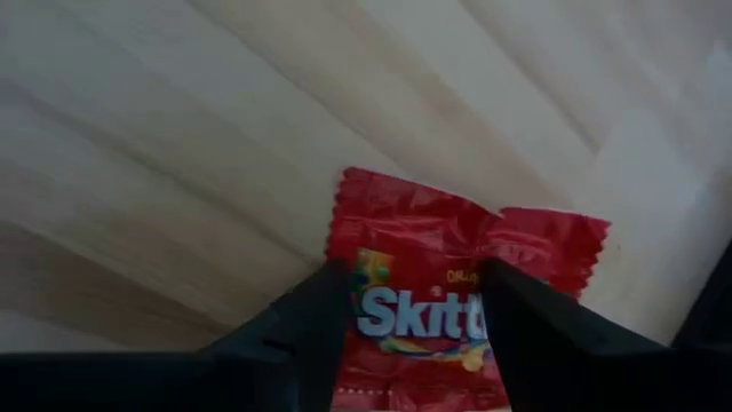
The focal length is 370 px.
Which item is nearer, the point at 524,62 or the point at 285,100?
the point at 285,100

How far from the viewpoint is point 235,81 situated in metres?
0.09

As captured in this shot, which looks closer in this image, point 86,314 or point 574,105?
point 86,314

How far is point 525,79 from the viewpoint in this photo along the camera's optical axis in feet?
0.39

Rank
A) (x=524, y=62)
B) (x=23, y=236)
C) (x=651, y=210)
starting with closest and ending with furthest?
(x=23, y=236), (x=524, y=62), (x=651, y=210)

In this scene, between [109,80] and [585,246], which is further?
[585,246]

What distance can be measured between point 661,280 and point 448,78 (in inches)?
4.89

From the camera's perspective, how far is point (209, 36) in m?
0.09

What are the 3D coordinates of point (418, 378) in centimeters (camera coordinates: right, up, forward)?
(1.5, -5.2, 11.3)

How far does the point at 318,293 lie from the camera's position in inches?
3.16

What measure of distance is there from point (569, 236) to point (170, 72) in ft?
0.42

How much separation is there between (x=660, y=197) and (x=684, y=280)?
0.04 metres

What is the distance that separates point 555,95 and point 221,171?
0.11 meters

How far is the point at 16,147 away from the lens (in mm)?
82

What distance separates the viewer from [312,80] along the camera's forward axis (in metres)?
0.10

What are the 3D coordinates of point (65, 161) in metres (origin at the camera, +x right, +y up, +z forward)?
(-0.070, 0.011, 0.085)

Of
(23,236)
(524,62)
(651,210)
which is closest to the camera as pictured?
(23,236)

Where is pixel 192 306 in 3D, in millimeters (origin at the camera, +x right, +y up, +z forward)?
(-47, -26, 98)

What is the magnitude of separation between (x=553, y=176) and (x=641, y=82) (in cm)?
5.1

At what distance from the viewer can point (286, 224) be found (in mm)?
102

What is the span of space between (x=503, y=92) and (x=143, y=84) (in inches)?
4.00

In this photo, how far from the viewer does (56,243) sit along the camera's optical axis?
87 millimetres

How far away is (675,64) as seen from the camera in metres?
0.14
